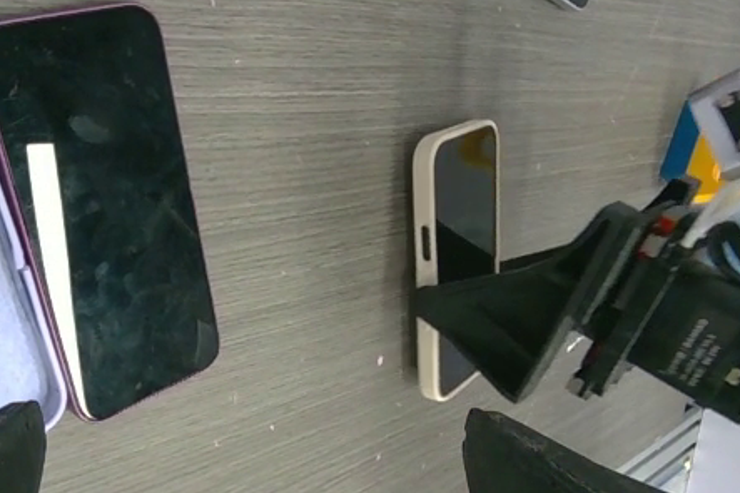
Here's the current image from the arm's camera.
**Suppose the slim black-screen phone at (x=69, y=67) was the goal and the gripper had been traveling to the right as the camera sees it. Has it stopped short or overshot?
[a] overshot
[b] stopped short**
a

**Suppose the arm on whichever side of the frame is closer handles the slim black-screen phone. Is that the left-side arm?
[a] yes
[b] no**
a

